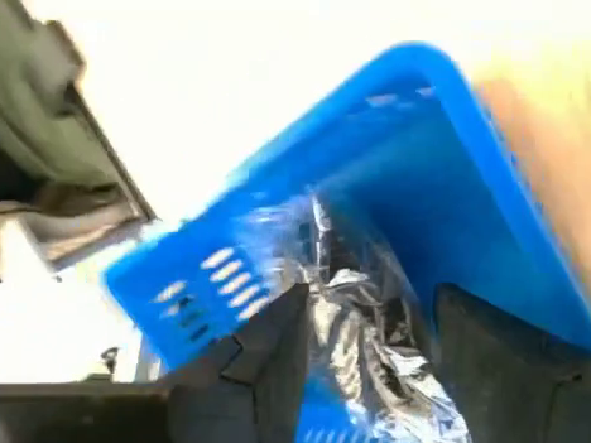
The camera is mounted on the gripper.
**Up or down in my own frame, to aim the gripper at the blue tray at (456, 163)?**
Up

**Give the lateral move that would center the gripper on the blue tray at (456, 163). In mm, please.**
Right 30 millimeters

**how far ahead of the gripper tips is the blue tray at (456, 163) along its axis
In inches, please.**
1.4 inches

